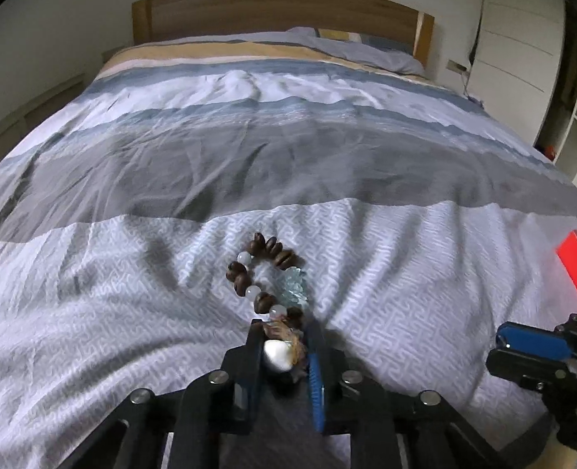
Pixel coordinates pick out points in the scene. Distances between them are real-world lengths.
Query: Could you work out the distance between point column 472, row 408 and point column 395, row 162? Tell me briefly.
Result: Straight line: 21.4 centimeters.
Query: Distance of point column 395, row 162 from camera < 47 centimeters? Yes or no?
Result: Yes
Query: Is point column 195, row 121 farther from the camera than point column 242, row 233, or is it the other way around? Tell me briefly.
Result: Probably point column 195, row 121.
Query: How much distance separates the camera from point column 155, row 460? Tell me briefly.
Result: Its depth is about 4.0 centimeters.
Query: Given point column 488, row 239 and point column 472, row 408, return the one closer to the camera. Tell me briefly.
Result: Point column 472, row 408, I think.
